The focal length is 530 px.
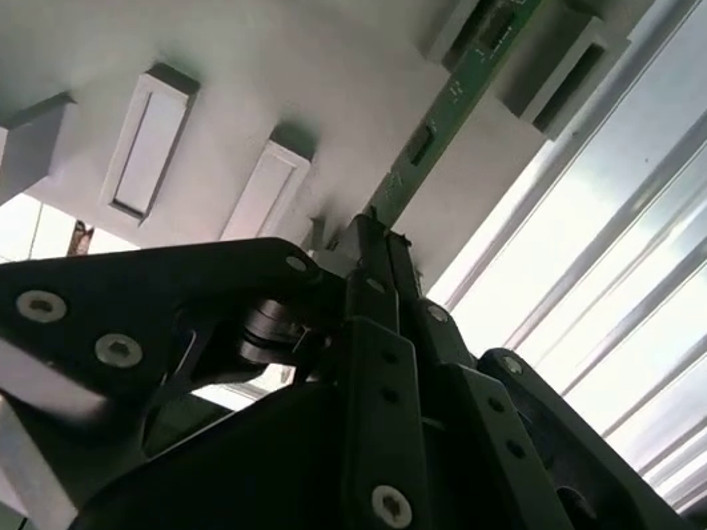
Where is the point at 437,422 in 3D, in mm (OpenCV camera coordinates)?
(16, 29, 98)

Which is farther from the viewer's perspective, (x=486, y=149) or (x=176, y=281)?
(x=486, y=149)

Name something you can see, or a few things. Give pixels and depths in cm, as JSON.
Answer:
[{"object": "slot block", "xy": [542, 44], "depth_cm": 17.9}]

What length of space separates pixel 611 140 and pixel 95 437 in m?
0.203

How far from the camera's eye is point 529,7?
14.7 centimetres

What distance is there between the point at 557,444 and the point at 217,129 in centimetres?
15.5

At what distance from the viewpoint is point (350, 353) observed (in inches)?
3.62

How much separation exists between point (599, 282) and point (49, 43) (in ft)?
0.783

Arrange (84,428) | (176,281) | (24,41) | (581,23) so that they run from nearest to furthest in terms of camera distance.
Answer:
(84,428)
(176,281)
(581,23)
(24,41)

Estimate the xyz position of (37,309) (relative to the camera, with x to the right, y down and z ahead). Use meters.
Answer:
(-0.045, 0.006, 0.073)

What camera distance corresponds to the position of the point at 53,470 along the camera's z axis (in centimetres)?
6.5

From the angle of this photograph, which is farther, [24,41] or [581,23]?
[24,41]

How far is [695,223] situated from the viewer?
0.725 ft

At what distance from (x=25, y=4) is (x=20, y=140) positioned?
48 millimetres

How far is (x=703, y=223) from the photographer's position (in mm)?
221

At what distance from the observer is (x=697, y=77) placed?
0.634 feet

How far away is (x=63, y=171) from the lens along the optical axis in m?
0.206

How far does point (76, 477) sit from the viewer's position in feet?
0.214
